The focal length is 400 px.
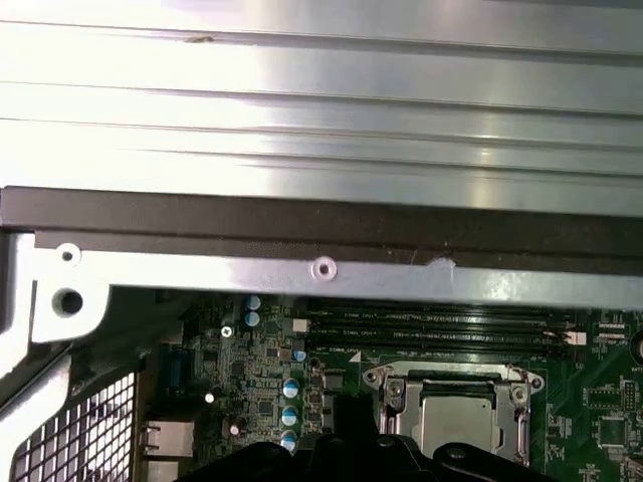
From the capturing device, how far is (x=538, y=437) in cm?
22.3

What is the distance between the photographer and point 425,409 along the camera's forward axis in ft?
0.71

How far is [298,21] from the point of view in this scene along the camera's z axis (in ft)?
0.83

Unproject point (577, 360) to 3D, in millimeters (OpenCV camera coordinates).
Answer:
(147, 65, 225)

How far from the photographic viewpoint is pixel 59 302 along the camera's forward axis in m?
0.08

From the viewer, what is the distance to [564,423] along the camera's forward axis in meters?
0.22

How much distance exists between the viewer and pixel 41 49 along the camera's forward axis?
25.0cm

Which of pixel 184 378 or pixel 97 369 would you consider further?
pixel 184 378

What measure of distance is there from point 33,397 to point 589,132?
0.31m

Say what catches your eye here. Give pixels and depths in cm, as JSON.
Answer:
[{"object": "cpu", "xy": [457, 423], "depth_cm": 21.5}]

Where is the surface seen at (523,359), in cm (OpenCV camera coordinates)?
(11.6, 6.4, 22.5)

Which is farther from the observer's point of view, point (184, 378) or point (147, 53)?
point (147, 53)

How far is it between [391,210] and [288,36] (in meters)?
0.22

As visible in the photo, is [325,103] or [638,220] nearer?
[638,220]

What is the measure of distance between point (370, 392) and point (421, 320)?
0.05 meters

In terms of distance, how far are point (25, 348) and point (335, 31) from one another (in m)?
0.24

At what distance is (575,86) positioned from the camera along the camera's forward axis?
255 millimetres

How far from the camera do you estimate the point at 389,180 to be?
10.06 inches
